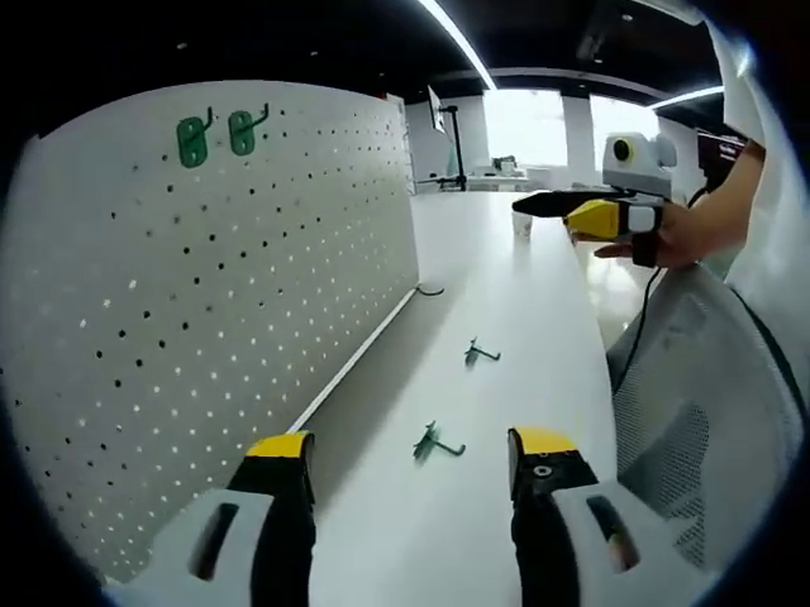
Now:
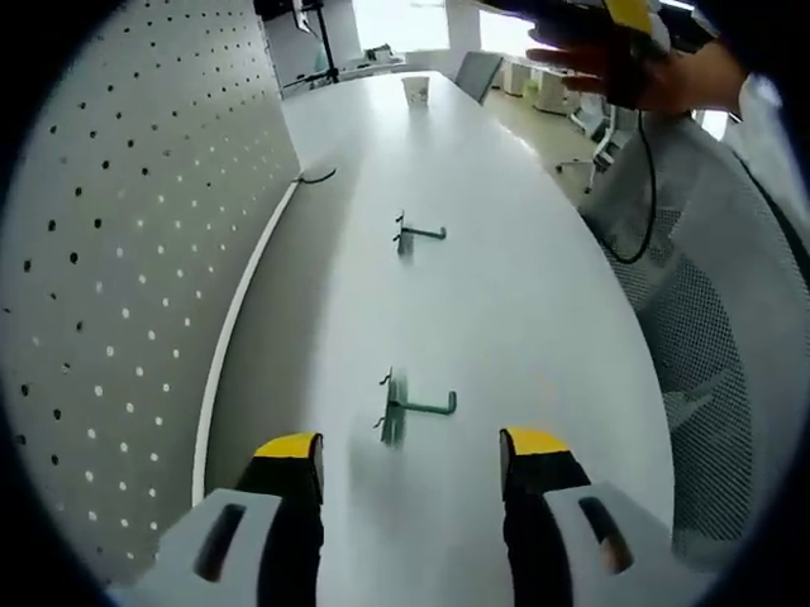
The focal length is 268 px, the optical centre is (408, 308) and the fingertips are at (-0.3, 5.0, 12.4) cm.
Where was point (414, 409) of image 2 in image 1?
[439, 445]
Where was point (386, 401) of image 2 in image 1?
[423, 435]
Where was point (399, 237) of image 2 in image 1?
[468, 352]
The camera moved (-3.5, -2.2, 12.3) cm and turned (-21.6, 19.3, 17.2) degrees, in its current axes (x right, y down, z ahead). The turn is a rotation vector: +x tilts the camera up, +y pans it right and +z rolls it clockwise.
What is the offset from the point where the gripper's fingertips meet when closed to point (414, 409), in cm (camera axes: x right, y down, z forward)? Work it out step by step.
Same point in image 1: (439, 445)
Lens distortion: too large to triangulate
Depth by eye: about 14.8 cm
Right of the camera: about 0.3 cm
Down from the camera: about 5.8 cm
From the fingertips = (right, down, depth) - fingertips = (0.3, 5.8, 14.8) - (-0.3, 5.0, 12.4) = (0.6, 0.8, 2.4) cm
Would the fingertips close on that exact spot? no
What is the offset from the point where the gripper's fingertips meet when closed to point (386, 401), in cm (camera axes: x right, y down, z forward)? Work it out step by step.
Same point in image 1: (423, 435)
Lens distortion: too large to triangulate
Depth by eye: about 13.6 cm
Right of the camera: about -1.2 cm
Down from the camera: about 4.9 cm
From the fingertips = (right, down, depth) - fingertips = (-1.2, 4.9, 13.6) - (-0.3, 5.0, 12.4) = (-0.9, -0.1, 1.2) cm
Would the fingertips close on that exact spot? maybe
